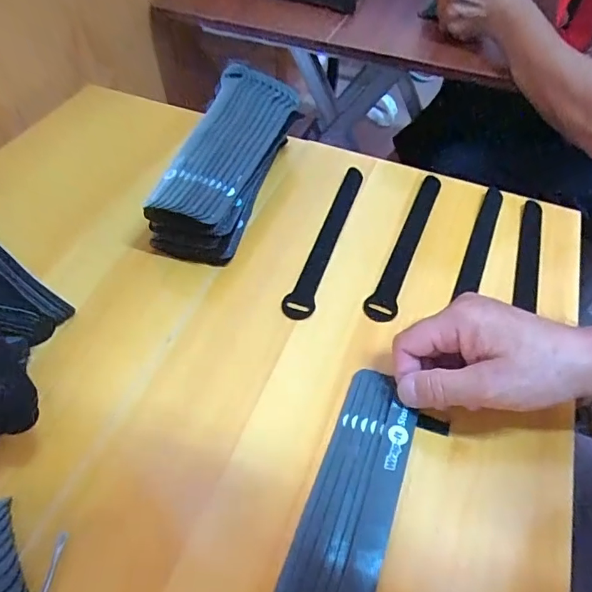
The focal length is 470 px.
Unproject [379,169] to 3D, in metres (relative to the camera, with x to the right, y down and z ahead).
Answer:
(0.089, -0.135, 0.503)

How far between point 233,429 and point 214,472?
31 mm

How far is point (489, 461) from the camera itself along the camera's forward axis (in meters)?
0.320

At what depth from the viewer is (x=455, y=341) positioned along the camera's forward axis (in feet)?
1.003

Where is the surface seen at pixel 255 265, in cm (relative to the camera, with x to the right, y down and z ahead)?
(-3.7, -2.7, 42.4)

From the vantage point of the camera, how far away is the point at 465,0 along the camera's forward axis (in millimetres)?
592

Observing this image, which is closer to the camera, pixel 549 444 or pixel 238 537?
pixel 238 537

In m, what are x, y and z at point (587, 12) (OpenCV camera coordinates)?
(0.865, -0.841, 1.400)

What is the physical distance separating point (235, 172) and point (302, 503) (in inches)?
10.58

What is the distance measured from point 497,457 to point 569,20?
1597 millimetres

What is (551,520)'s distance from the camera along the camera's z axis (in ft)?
0.987

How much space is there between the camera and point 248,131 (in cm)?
43.3

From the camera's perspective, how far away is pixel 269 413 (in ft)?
1.099

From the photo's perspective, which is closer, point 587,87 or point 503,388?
point 503,388

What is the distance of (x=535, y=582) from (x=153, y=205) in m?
0.370

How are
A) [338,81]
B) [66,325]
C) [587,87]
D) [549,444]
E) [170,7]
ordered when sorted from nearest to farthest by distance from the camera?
[549,444] < [66,325] < [587,87] < [170,7] < [338,81]

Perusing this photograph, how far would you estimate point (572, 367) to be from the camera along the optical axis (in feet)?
0.910

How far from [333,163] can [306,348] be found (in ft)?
0.801

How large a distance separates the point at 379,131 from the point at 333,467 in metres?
1.376

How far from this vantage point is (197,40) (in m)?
0.757

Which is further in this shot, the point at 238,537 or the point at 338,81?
the point at 338,81

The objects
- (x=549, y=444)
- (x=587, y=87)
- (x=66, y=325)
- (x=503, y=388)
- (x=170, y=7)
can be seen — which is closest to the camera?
(x=503, y=388)

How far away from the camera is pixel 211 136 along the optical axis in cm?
42.3
